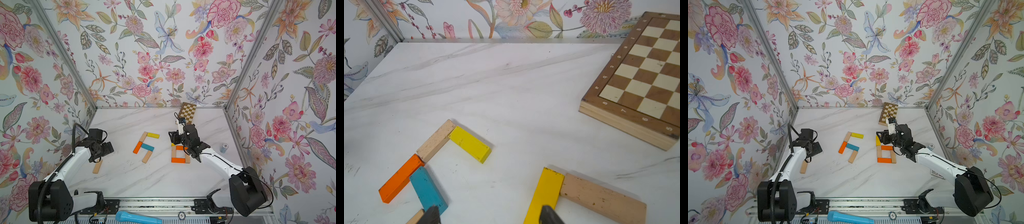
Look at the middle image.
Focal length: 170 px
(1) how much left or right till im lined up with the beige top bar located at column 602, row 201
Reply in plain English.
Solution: Laterally, the beige top bar located at column 602, row 201 lies away from the gripper tips by 14.2 centimetres to the right.
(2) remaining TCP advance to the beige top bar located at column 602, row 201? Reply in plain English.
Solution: Along the gripper's pointing direction, the beige top bar located at column 602, row 201 lies ahead of the fingertips by 8.8 centimetres.
